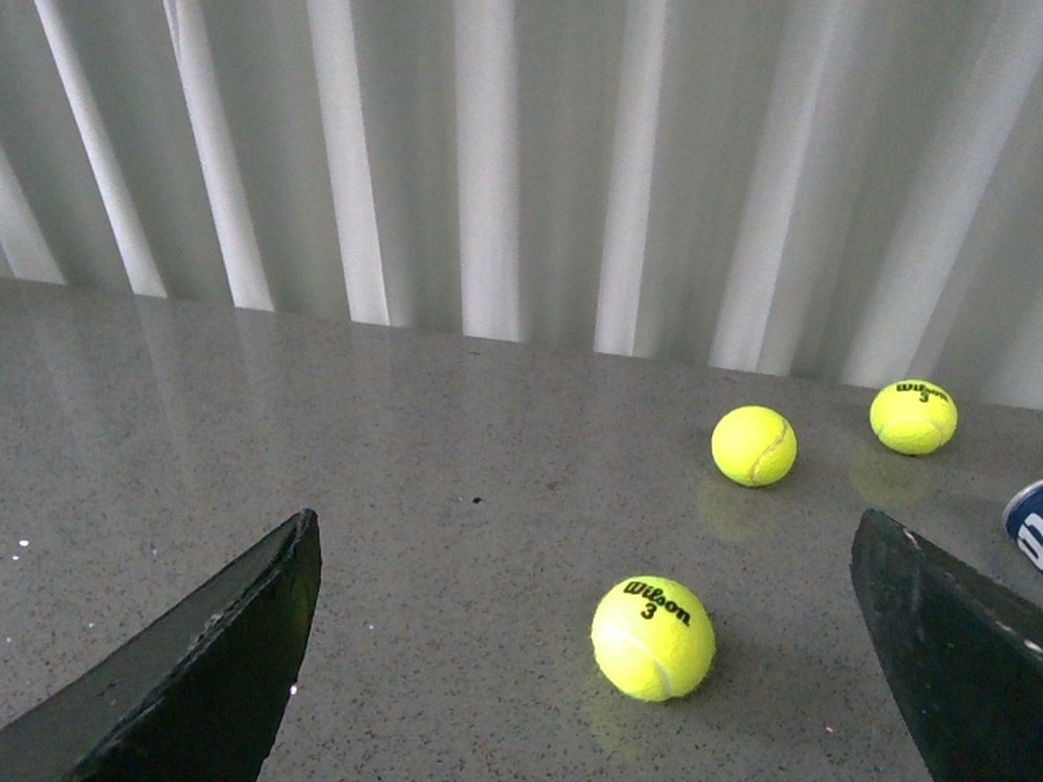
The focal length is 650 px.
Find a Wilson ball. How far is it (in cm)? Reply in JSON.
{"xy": [652, 637], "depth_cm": 35.1}
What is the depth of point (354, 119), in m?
0.658
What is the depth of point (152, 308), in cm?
81.6
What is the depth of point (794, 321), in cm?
68.1
